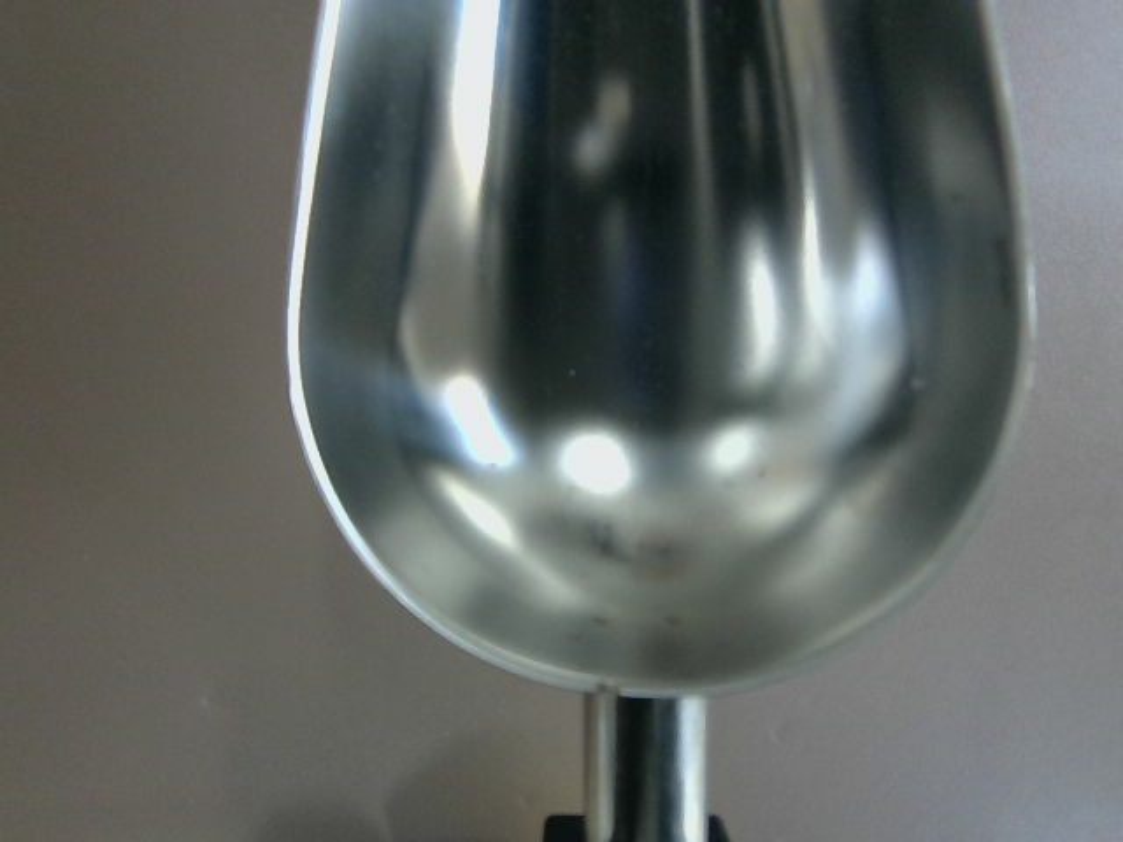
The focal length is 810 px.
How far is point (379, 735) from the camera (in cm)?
24.8
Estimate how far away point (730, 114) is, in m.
0.143
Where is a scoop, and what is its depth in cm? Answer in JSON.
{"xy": [660, 307], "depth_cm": 14.4}
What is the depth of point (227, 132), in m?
0.193
